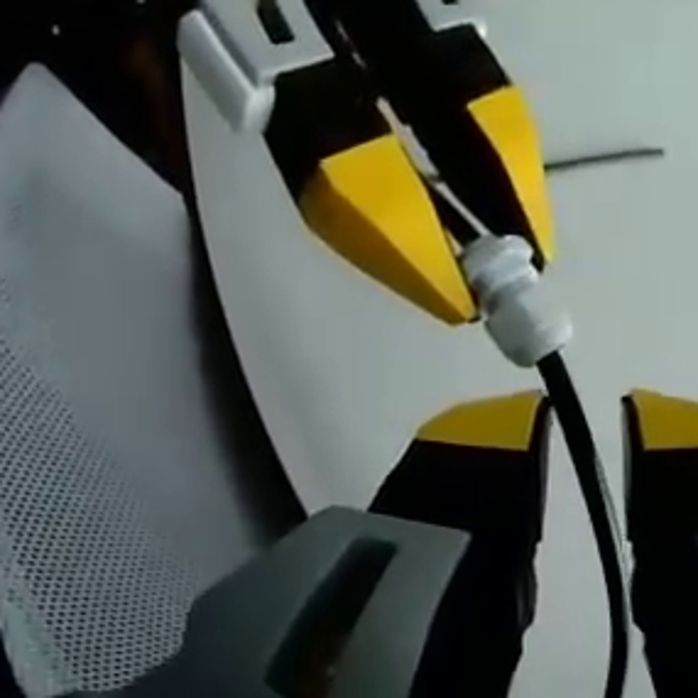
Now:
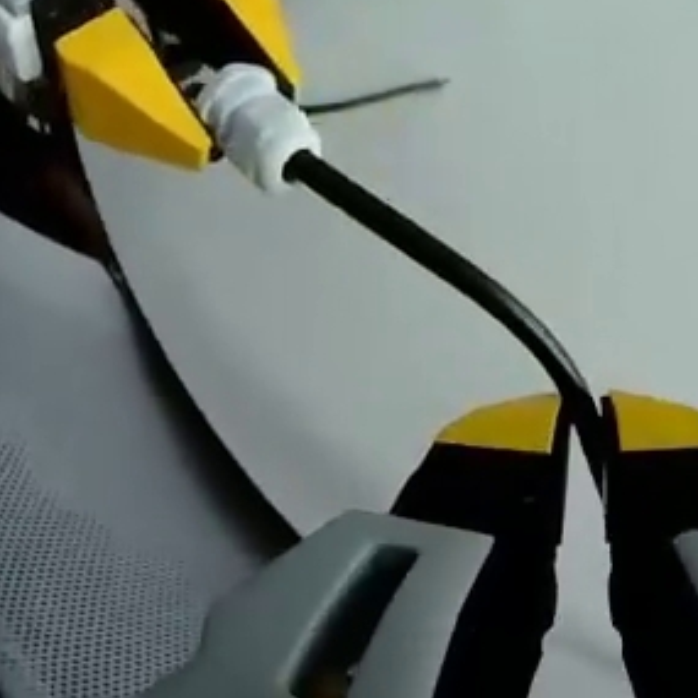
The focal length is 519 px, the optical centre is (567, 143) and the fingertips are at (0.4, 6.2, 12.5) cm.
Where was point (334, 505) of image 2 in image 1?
[326, 498]
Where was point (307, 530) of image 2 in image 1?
[309, 509]
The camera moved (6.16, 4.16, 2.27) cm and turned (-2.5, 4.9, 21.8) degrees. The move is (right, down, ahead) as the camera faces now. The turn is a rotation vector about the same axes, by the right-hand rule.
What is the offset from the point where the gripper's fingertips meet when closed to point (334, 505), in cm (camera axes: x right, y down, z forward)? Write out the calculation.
Same point in image 1: (326, 498)
Lens distortion: too large to triangulate
Depth by eye ≈ 18.2 cm
Right of the camera ≈ -11.0 cm
Down from the camera ≈ 17.1 cm
Offset = (right, down, depth) - fingertips = (-11.0, 17.1, 18.2) - (0.4, 6.2, 12.5) = (-11.4, 10.9, 5.7) cm
Between the fingers? no
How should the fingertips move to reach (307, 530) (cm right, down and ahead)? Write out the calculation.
Same point in image 1: (309, 509)
Lens distortion: too large to triangulate
Depth by eye ≈ 17.0 cm
Right of the camera ≈ -12.3 cm
Down from the camera ≈ 18.2 cm
Offset = (right, down, depth) - fingertips = (-12.3, 18.2, 17.0) - (0.4, 6.2, 12.5) = (-12.7, 12.0, 4.5) cm
Between the fingers? no
